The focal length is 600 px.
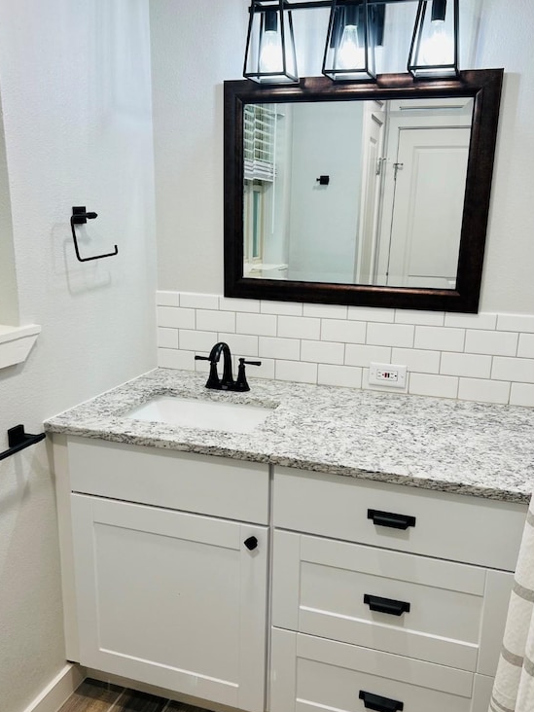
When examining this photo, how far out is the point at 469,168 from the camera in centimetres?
180

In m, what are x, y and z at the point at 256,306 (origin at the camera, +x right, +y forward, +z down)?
(-0.04, 2.11, -0.17)

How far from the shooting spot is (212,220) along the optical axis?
2097mm

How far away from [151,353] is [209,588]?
899 millimetres

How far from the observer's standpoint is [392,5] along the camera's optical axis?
5.85 ft

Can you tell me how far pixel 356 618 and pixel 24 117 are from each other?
4.91ft

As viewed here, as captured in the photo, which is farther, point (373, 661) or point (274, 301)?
point (274, 301)

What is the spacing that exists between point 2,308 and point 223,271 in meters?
0.80

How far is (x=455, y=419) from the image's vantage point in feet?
5.80

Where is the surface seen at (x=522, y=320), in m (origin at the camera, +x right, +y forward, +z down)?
(0.79, 1.85, -0.11)

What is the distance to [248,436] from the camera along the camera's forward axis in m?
1.60

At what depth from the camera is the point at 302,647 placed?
1.58m

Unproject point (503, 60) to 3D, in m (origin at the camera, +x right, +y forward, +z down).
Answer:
(0.67, 1.72, -0.84)

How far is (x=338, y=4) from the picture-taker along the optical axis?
175cm

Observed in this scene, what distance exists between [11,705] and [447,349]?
5.33ft

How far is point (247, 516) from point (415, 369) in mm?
776

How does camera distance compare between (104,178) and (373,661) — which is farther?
(104,178)

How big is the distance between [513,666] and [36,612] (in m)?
1.25

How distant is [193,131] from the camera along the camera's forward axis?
2051mm

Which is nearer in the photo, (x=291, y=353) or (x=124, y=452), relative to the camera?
(x=124, y=452)

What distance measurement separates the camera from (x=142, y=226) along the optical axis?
2074 millimetres
